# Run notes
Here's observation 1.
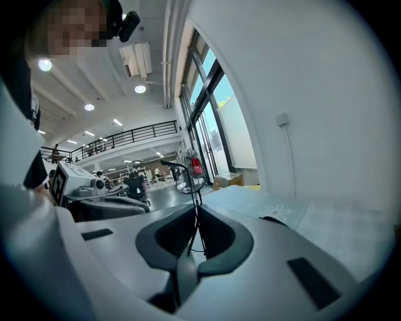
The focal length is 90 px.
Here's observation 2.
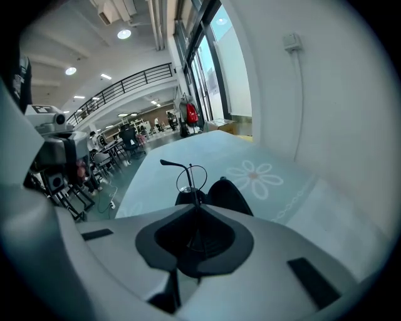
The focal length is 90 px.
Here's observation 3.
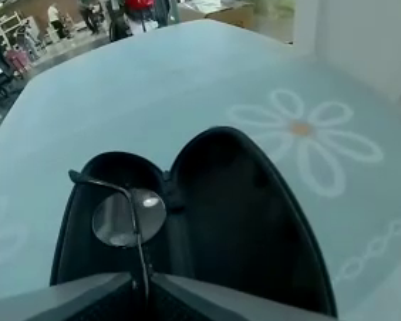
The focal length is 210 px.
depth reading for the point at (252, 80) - 0.30 metres.
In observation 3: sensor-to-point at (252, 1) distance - 1.31 metres.
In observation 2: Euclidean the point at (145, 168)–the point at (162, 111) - 5.06 metres.
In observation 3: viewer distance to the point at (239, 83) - 0.29 metres.
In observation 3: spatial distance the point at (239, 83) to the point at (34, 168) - 0.29 metres.
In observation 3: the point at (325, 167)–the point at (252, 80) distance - 0.17 metres.
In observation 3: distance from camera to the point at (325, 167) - 0.18 metres.
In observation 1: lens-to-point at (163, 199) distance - 3.17 metres.
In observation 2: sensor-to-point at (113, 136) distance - 4.23 metres.
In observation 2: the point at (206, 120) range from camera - 2.78 metres.
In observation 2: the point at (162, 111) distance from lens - 4.51 metres.
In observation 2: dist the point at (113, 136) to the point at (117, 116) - 1.12 metres.
